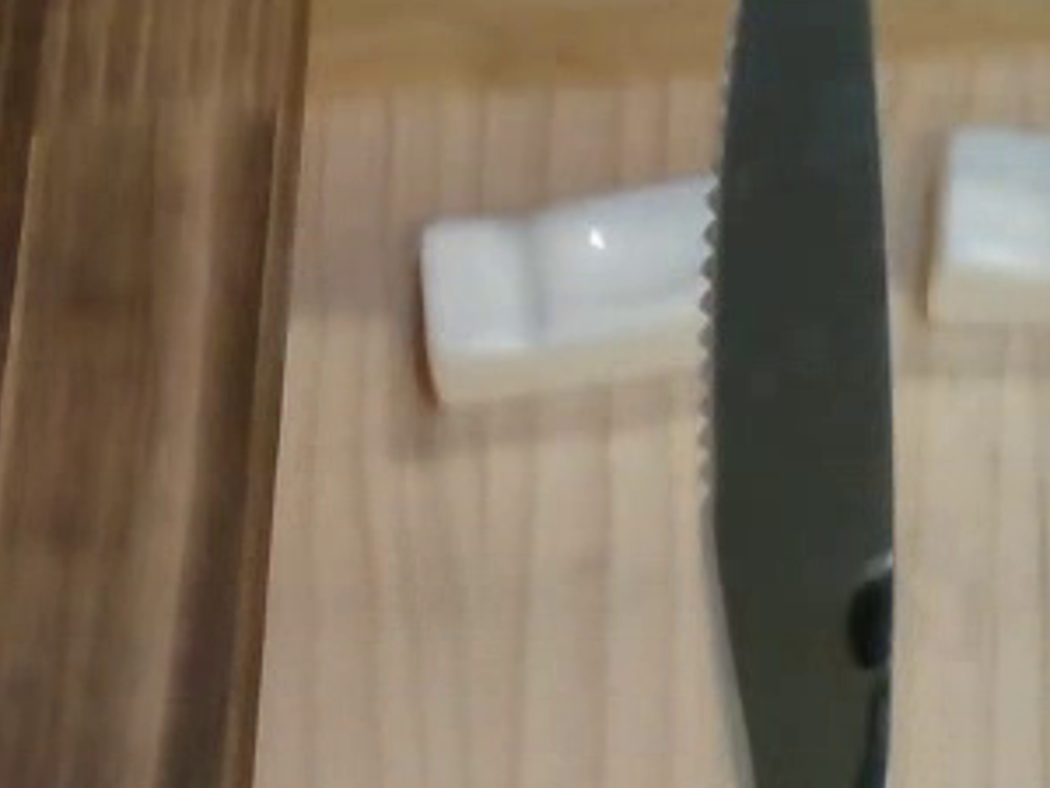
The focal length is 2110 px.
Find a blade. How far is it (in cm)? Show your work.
Pixel: (799, 295)
Opposite edges: (712, 430), (890, 430)
Span in the image = 890 - 712 = 178 px
Real span ≈ 1.3 cm
Distance from the camera = focal length · real span / span in the image = 2110 · 1.3 / 178 = 15.4 cm
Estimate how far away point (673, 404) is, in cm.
49.3
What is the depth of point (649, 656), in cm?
47.1
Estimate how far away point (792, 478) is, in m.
0.155
